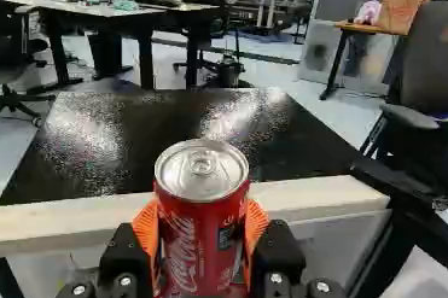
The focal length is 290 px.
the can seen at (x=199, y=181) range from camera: 16 centimetres.
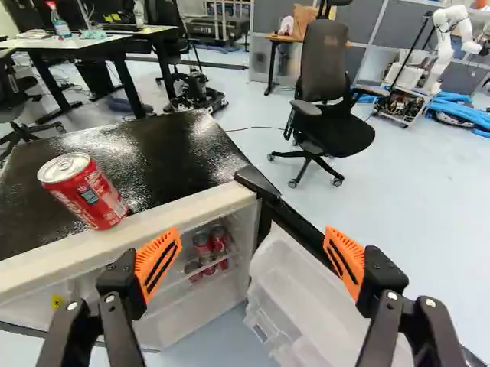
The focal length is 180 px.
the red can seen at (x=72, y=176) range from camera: 20 centimetres.
